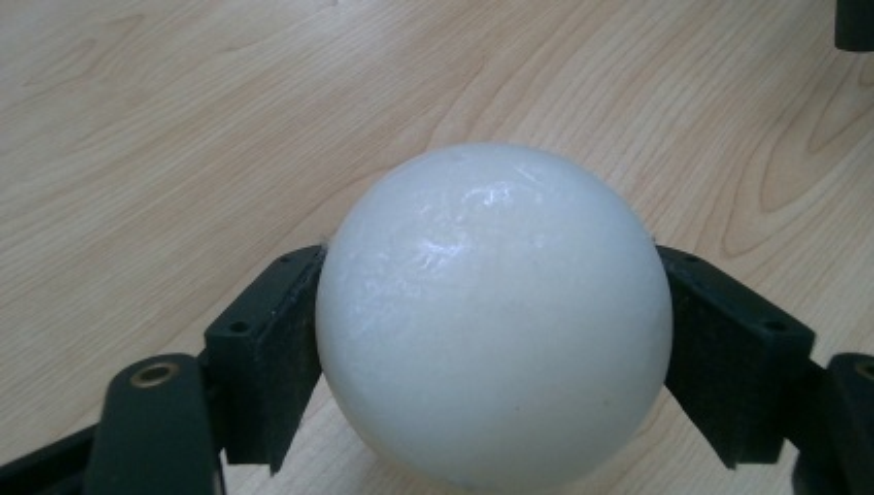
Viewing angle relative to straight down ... 23°
